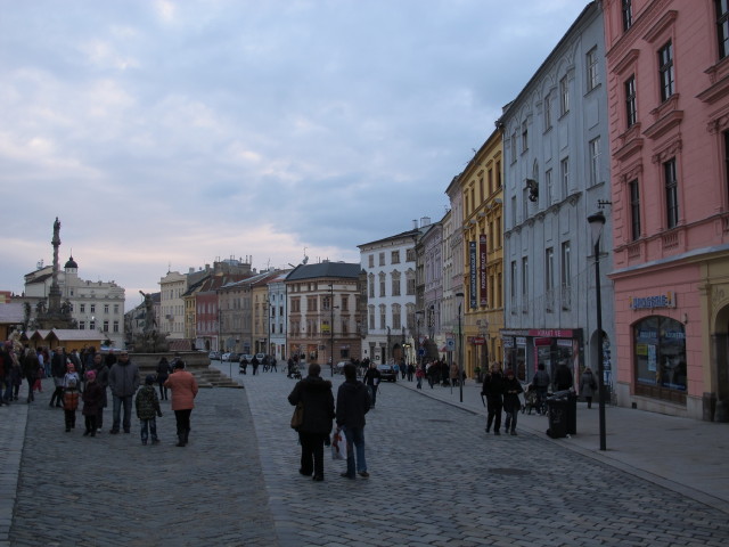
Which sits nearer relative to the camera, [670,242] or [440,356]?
[670,242]

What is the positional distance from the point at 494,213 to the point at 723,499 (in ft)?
109

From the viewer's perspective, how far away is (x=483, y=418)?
849 inches

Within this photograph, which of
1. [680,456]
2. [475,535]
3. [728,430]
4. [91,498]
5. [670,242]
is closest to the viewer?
[475,535]

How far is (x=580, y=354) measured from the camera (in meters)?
27.1

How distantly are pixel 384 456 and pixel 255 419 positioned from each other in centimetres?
713

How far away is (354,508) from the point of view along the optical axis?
876 centimetres

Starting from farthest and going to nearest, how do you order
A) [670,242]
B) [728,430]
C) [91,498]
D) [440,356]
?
1. [440,356]
2. [670,242]
3. [728,430]
4. [91,498]

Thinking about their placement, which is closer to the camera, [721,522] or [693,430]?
[721,522]

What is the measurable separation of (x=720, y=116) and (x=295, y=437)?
12.4 meters

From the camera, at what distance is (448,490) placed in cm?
1007

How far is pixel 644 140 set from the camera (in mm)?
21953

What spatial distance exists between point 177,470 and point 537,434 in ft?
29.4

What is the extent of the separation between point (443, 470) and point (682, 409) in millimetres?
10473

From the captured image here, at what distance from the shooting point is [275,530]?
758cm

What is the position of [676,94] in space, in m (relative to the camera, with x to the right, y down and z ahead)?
(8.29, -4.77, 19.66)

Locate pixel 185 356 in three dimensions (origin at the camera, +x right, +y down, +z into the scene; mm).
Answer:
(-9036, 4159, 37219)

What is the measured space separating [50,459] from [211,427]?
5.69 meters

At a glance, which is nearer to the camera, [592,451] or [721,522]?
[721,522]

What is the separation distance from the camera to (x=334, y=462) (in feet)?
40.7

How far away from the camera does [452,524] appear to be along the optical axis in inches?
316

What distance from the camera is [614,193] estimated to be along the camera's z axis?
80.1ft

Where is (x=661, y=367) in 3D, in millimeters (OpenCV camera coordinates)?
(8551, 2708, 21297)
